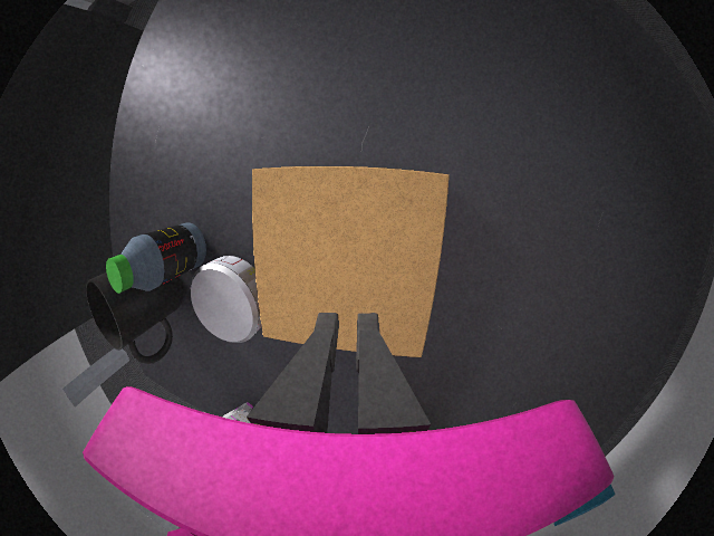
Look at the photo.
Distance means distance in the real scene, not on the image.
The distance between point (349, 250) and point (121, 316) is 23.3 cm.
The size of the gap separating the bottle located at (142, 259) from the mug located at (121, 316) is 2.0 cm.
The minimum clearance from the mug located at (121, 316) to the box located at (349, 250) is 14.0 cm.
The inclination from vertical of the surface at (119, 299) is 0 degrees.
